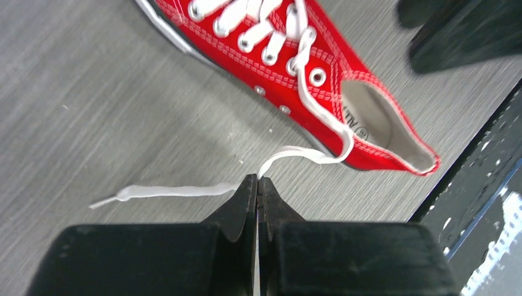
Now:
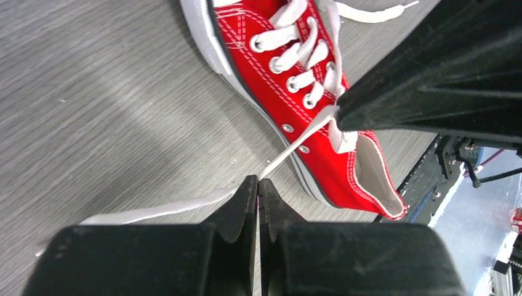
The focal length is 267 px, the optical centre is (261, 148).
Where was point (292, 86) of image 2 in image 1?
[245, 44]
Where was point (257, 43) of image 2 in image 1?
[195, 10]
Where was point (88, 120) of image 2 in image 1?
[88, 119]
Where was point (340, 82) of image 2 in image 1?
[305, 23]
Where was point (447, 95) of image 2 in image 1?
moved
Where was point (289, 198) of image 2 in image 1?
[305, 166]
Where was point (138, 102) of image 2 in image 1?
[124, 96]
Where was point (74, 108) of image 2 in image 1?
[75, 111]
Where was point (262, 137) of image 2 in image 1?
[257, 107]
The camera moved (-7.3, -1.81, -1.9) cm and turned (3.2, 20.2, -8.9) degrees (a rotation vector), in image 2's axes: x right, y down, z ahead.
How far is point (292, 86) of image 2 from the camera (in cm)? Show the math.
In image 1: (245, 44)
Lens distortion: small
Without the rotation = (245, 44) rotated by (-3.2, -20.2, 8.9) degrees = (163, 45)
Disparity in x = 163 - 292 = -129 px
Pixels from centre = 163 - 261 = -98 px
Depth = (focal length * move right - pixels from centre * move ahead) / disparity = (267 * (-7.3) - (-98) * (-1.9)) / (-129) = (-1949.1 - 186.2) / (-129) = -2135.3 / (-129) = 16.6 cm
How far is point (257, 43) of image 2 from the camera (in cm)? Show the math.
In image 1: (195, 10)
Lens distortion: small
Without the rotation = (195, 10) rotated by (-3.2, -20.2, 8.9) degrees = (111, -8)
Disparity in x = 111 - 257 = -146 px
Pixels from centre = 111 - 261 = -150 px
Depth = (focal length * move right - pixels from centre * move ahead) / disparity = (267 * (-7.3) - (-150) * (-1.9)) / (-146) = (-1949.1 - 285) / (-146) = -2234.1 / (-146) = 15.3 cm
